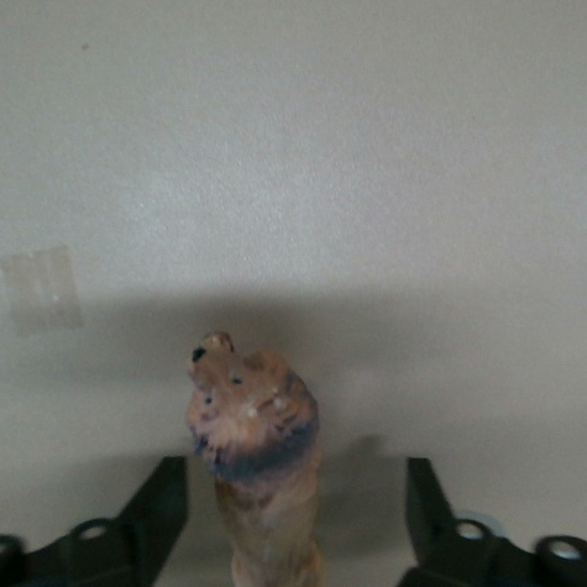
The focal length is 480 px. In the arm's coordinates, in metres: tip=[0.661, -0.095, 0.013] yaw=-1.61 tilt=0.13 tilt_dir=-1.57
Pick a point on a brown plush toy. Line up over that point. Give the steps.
Brown plush toy: pixel (252, 410)
Going straight down, the gripper lands at: (296, 476)
Error right in the image ≈ -0.013 m
Error up in the image ≈ 0.041 m
Image right, in the arm's axes = (cos(yaw), sin(yaw)) = (cos(-1.61), sin(-1.61)) = (-0.039, -0.999)
Image up, in the arm's axes = (-sin(yaw), cos(yaw)) = (0.999, -0.039)
Move = error right · image right + error up · image up = -0.013 · (-0.039, -0.999) + 0.041 · (0.999, -0.039) = (0.041, 0.011) m
Target = tip + move = (0.661, -0.095) + (0.041, 0.011) = (0.702, -0.084) m
Distance to move = √(0.041² + 0.011²) = 0.042 m
Lined up before moving (within 0.02 m)? 0.042 ≥ 0.02, so no
